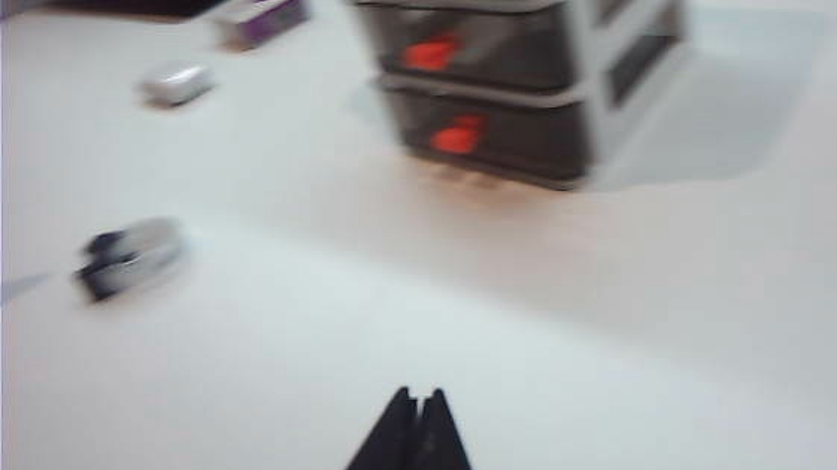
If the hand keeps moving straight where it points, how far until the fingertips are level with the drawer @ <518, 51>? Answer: 0.228 meters ahead.
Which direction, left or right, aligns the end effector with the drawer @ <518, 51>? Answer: The answer is right.
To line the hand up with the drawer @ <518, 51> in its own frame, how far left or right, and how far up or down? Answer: It's 0.019 meters to the right and 0.041 meters down in the gripper's frame.
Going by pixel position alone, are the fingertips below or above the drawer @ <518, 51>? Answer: In the photo, the fingertips are below the drawer @ <518, 51>.
